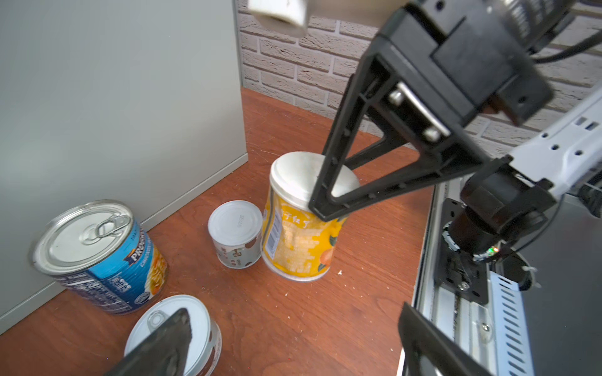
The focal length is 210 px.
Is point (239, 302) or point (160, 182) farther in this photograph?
point (160, 182)

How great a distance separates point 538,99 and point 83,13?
13.06 inches

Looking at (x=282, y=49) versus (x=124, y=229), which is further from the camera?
(x=282, y=49)

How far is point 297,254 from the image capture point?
14.8cm

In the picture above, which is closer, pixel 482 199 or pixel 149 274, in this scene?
pixel 149 274

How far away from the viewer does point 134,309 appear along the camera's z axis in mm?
266

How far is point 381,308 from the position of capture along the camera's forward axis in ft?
0.983

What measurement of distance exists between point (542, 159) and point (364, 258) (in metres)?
0.245

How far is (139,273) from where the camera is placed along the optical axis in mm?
247

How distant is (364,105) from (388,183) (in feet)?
0.124

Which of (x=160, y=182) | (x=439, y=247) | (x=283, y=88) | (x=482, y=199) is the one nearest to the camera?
(x=482, y=199)

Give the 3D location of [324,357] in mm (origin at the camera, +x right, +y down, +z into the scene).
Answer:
(35, 183, 257)

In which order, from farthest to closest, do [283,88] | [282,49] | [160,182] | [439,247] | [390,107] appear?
[283,88] > [282,49] > [439,247] > [160,182] > [390,107]

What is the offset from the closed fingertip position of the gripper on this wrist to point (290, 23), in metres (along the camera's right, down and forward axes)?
(-0.002, -0.142, 0.026)

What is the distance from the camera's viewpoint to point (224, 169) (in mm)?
439

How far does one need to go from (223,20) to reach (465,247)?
0.497 metres

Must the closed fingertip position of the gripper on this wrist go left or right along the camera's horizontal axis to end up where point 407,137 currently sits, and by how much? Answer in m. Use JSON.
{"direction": "right", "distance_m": 0.052}

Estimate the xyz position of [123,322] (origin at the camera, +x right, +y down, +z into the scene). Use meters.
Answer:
(-0.216, 0.148, 0.264)

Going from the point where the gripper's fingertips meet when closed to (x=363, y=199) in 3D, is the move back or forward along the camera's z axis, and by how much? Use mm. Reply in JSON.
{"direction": "forward", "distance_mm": 22}

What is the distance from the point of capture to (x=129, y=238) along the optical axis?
0.731 feet

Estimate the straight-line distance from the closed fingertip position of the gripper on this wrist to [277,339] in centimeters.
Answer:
20.8

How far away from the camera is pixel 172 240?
1.127 feet

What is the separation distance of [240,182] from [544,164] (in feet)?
1.481

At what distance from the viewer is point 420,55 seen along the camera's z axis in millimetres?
78

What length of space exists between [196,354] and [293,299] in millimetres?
133

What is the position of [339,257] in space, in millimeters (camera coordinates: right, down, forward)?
(72, 94, 347)

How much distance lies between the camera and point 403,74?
3.13 inches
